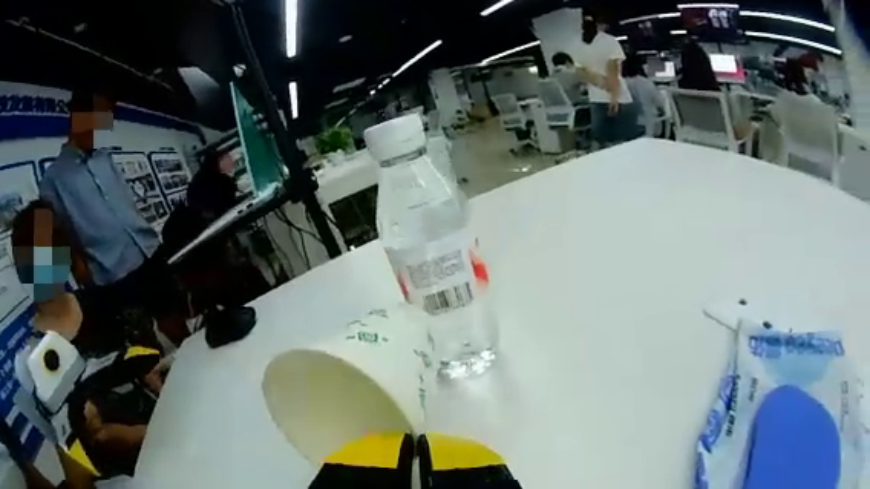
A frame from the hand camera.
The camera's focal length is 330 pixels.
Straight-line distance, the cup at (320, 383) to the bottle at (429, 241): 0.093 m.
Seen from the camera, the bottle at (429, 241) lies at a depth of 0.173 m.
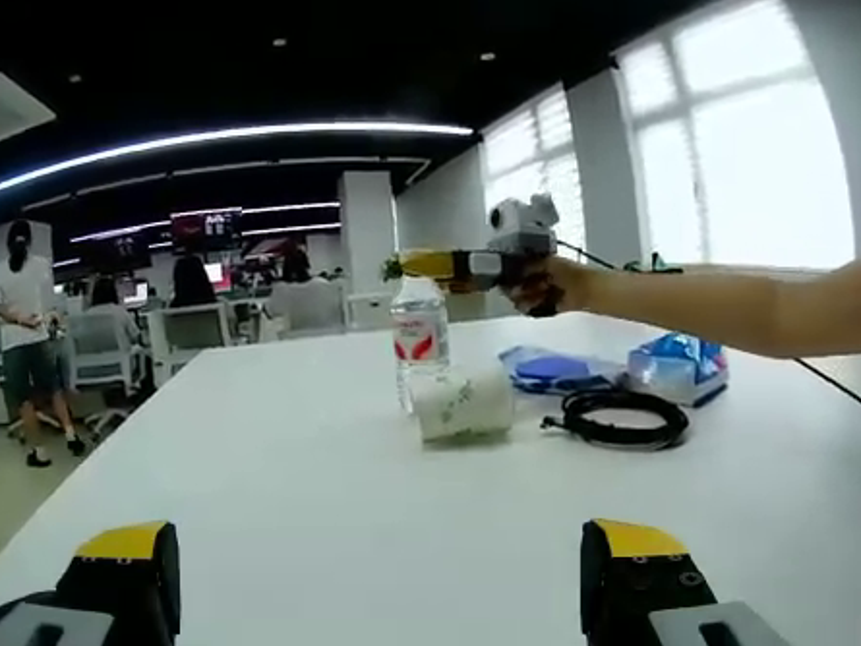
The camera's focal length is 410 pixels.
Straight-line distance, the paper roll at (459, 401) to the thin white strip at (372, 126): 4.880 m.
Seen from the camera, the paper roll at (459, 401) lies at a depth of 0.340 m.
